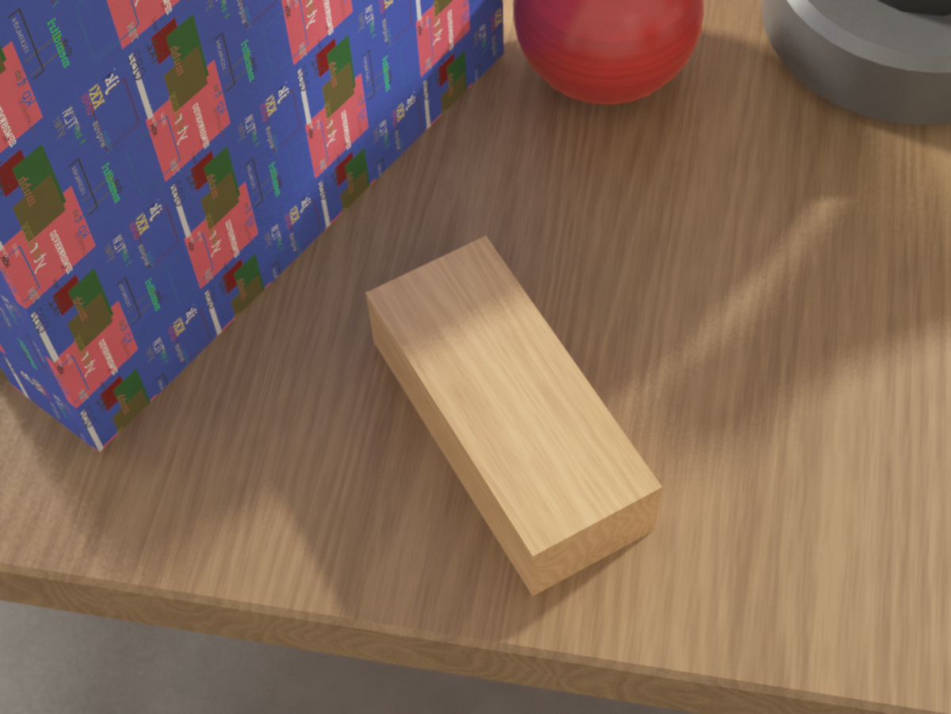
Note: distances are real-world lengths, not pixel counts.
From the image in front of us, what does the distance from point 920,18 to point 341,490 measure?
254mm

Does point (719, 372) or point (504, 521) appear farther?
point (719, 372)

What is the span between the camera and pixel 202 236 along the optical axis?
18.49 inches

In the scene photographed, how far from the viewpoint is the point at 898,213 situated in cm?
52.9

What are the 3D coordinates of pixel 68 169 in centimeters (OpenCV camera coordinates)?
(-10.5, -4.9, 40.0)

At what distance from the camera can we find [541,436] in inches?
17.91

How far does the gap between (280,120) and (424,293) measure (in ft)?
0.226

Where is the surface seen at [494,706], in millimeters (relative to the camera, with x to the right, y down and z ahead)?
(16, 280, 1239)

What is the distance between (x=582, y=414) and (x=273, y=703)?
85.3 cm

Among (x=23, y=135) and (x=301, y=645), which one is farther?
(x=301, y=645)

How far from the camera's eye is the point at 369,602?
1.511ft

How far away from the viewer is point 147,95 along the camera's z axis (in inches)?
16.16

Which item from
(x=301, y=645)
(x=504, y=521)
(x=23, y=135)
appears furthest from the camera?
(x=301, y=645)

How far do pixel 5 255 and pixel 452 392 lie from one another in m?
0.137

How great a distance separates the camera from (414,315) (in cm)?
47.8

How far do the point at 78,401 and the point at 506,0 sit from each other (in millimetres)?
233

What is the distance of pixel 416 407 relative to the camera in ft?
1.614

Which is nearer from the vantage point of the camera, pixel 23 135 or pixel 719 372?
pixel 23 135

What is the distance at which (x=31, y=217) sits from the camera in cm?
39.8

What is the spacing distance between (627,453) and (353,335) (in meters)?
0.109

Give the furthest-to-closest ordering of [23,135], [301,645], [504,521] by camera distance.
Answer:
[301,645]
[504,521]
[23,135]

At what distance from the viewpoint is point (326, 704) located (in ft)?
4.082

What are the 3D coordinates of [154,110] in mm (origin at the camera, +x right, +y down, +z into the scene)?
(-87, -66, 416)
